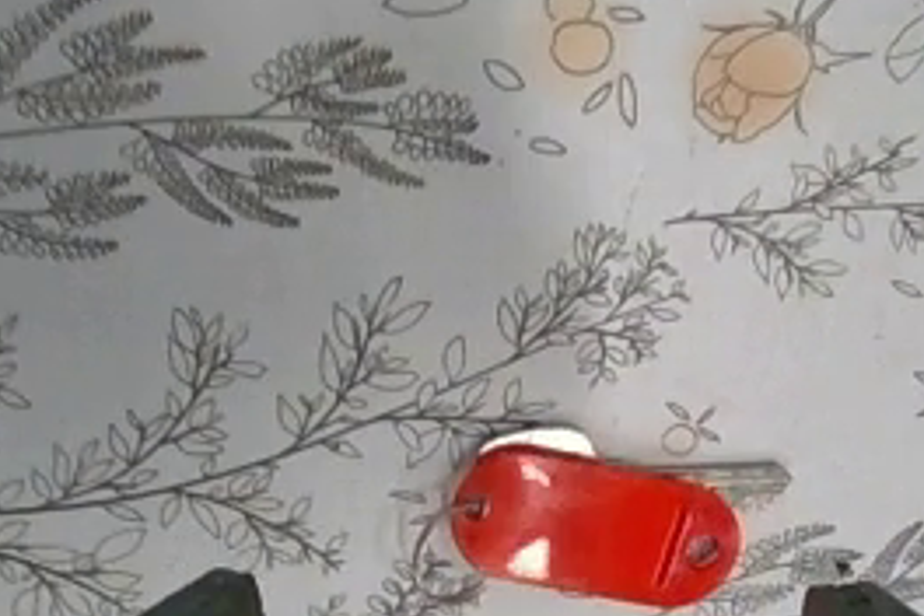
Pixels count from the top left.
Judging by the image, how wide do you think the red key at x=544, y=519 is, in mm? About 22 mm across.
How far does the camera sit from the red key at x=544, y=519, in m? Estimated at 0.215 m.
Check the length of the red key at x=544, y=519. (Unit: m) It's 0.048 m long.
